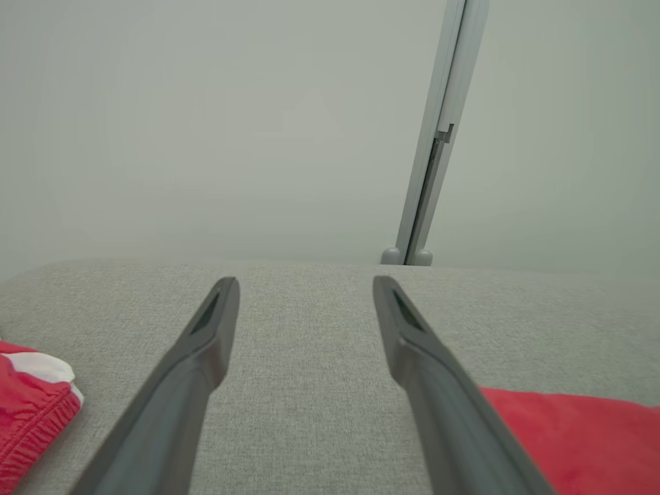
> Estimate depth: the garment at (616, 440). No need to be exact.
The garment at (616, 440) sits about 18 cm away.
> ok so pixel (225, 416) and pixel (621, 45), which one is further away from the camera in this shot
It would be pixel (621, 45).
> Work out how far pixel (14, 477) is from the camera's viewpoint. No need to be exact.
Around 14 cm.
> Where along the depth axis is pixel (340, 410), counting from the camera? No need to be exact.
It's roughly 21 cm from the lens.
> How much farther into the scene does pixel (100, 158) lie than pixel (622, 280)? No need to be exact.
About 17 cm further away.
